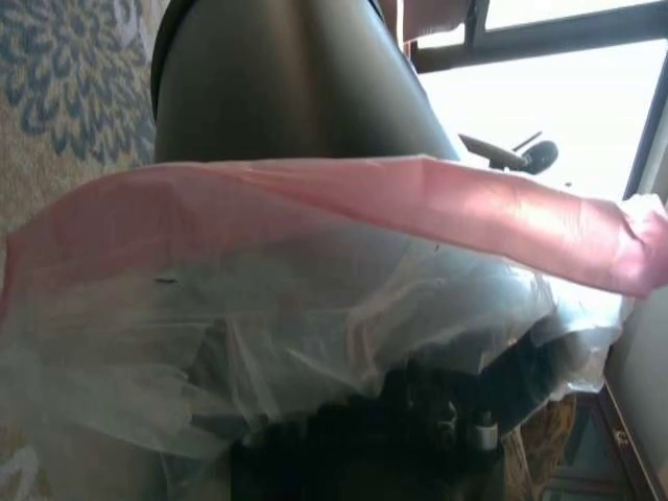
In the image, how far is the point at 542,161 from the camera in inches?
71.42

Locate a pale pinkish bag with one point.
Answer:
(346,209)
